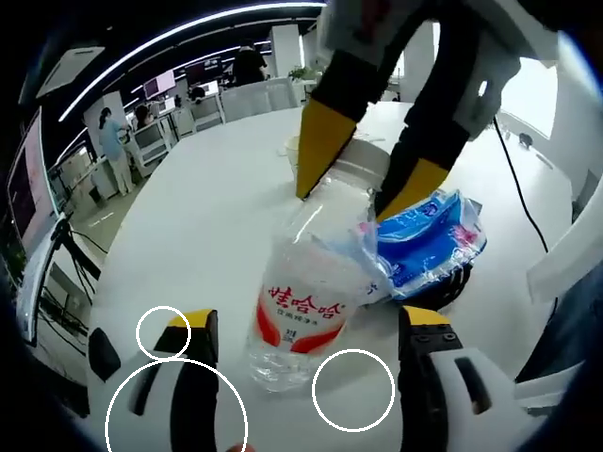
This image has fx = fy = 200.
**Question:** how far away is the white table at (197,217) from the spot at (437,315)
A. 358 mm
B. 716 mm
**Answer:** A

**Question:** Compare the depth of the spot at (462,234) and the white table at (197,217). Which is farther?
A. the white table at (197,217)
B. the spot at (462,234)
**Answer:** A

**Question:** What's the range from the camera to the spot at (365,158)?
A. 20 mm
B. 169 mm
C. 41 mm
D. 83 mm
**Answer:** D

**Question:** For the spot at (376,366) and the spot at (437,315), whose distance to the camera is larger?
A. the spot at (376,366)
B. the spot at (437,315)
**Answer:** A

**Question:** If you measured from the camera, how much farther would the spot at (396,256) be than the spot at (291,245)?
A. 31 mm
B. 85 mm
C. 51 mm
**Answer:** B

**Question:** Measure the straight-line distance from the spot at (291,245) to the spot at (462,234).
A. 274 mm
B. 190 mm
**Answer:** B

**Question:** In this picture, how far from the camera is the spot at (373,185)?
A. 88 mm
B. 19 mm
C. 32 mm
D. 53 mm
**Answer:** A

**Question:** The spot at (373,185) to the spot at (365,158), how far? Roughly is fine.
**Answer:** 14 mm

